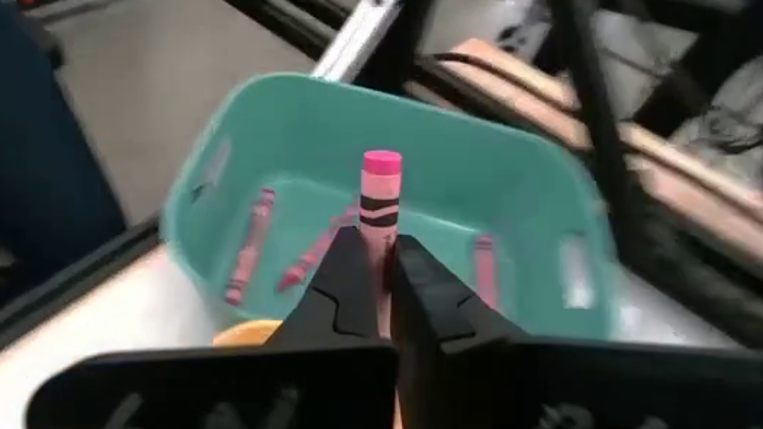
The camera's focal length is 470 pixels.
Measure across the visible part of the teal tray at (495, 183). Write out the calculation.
True span ≈ 21.5 cm
Edge pixels: (169, 194), (603, 213)
Span in pixels = sqrt((603 - 169)^2 + (213 - 194)^2) = 434 px
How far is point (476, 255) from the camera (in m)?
0.299
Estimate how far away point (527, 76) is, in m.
0.445
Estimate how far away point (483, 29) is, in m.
2.082
